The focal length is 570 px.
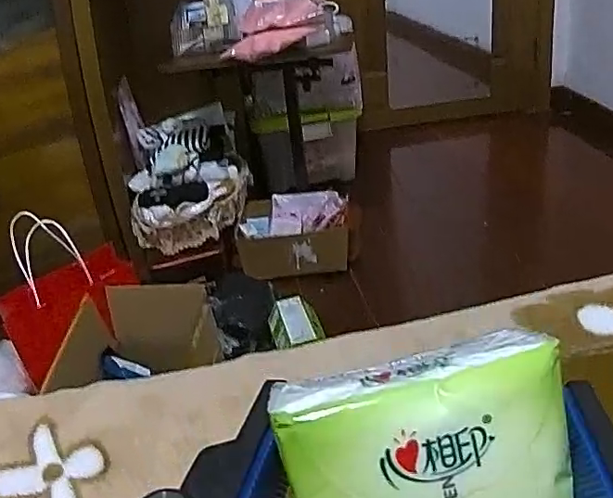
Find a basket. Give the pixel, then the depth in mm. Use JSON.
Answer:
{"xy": [190, 198], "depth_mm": 1178}

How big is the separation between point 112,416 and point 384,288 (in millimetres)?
909

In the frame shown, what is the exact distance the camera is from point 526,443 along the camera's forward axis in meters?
0.088

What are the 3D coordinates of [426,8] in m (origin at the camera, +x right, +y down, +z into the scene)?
(0.383, -0.828, 1.815)

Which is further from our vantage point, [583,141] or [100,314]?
[583,141]

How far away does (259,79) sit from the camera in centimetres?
143.8

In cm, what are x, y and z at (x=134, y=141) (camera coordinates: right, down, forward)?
(-40.8, -24.5, 128.6)

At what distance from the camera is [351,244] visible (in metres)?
1.270

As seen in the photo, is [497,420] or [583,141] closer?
[497,420]

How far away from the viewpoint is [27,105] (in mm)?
1177

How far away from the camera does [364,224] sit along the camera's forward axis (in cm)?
147.5

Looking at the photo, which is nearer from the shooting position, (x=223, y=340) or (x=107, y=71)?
(x=223, y=340)

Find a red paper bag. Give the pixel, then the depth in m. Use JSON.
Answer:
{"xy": [64, 300], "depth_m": 0.790}

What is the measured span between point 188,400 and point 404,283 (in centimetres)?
91.5

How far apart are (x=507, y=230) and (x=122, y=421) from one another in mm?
1204

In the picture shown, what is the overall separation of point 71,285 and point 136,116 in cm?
64.6

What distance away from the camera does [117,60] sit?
1239 mm

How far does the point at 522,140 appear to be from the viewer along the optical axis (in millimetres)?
1857

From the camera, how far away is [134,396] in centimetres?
38.9
